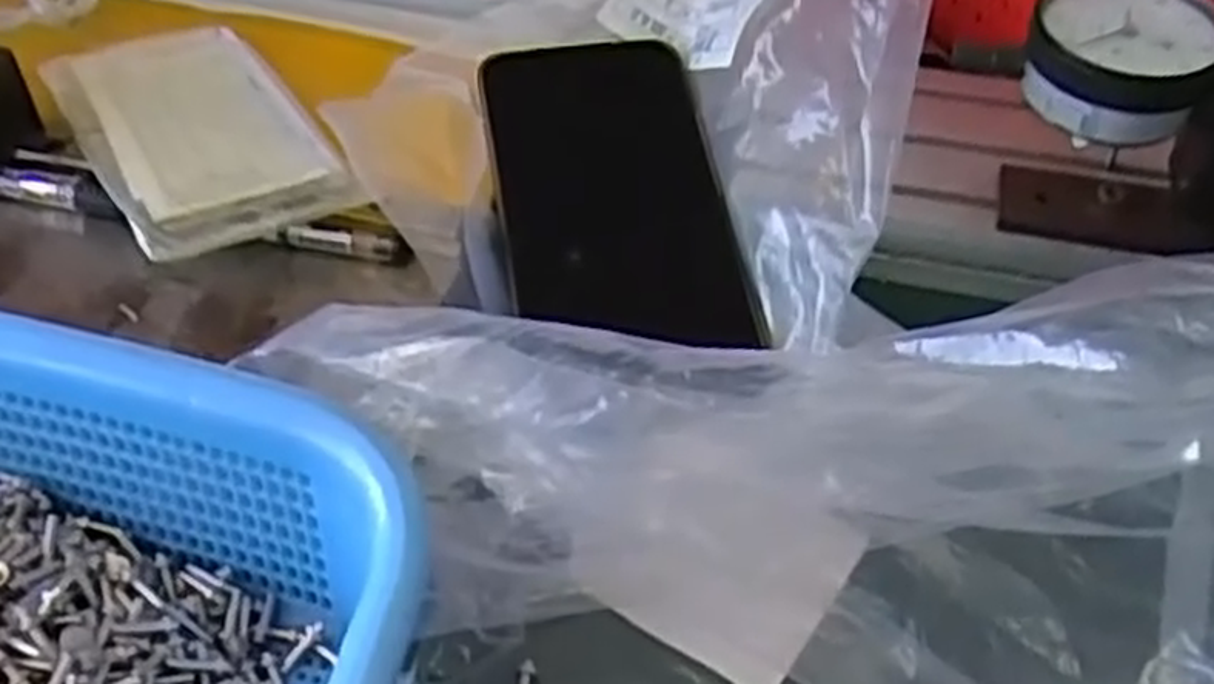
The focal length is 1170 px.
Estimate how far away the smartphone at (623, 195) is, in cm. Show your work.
Opposite edges: (623, 40), (623, 333)
True span parallel to the image plane ≈ 10.0 cm
Span in pixels = 333 − 40 = 293 px
Distance from the camera = focal length × true span ÷ span in pixels = 1170 × 10.0 ÷ 293 = 39.9 cm
